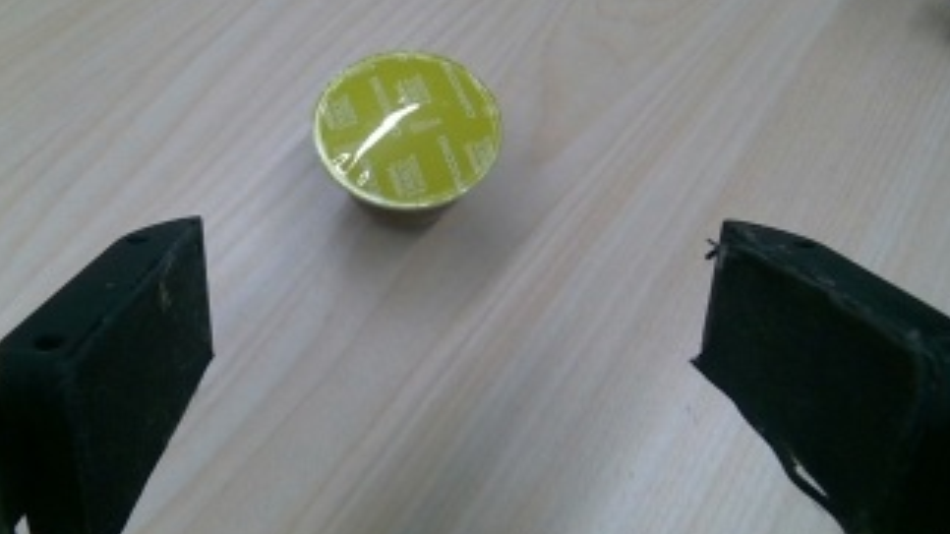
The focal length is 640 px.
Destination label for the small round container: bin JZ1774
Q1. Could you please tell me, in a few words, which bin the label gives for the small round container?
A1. Bin JZ1774

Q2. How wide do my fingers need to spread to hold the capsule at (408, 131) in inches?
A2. 2.0 inches

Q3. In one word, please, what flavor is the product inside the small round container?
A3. Unknown

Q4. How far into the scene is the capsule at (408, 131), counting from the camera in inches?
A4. Close to 7.0 inches.

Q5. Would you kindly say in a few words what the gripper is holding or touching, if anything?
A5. Nothing; it's empty

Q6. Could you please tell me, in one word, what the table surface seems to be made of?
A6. Wood

